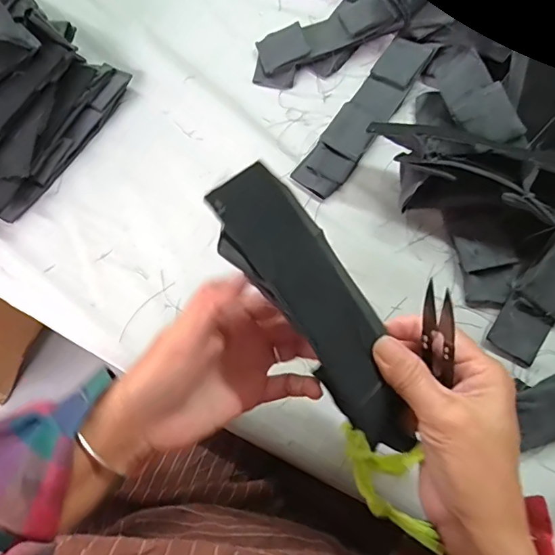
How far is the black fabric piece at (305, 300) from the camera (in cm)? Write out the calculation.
Opposite edges: (216, 187), (415, 444)
Real size ≈ 18.1 cm
Size in the image = √((415 - 216)² + (444 - 187)²) = 325 px
Focal length ≈ 470 px
Depth = focal length · real size / size in the image = 470 · 18.1 / 325 = 26.2 cm
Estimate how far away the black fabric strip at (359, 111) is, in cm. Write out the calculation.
Opposite edges: (420, 43), (308, 190)
Real size ≈ 18.8 cm
Size in the image = √((420 - 308)² + (190 - 43)²) = 185 px
Depth = focal length · real size / size in the image = 470 · 18.8 / 185 = 47.8 cm
